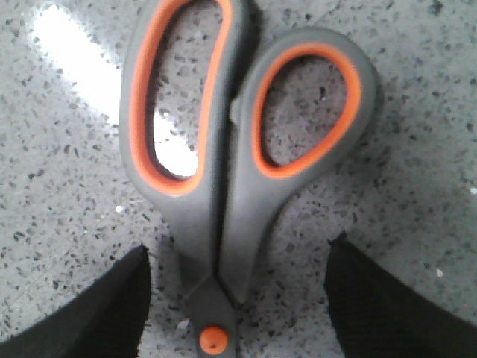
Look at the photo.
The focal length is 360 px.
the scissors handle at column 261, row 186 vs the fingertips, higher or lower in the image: higher
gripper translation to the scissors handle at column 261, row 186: right 0.006m / up 0.025m / forward 0.010m
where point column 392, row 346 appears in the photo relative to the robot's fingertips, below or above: below
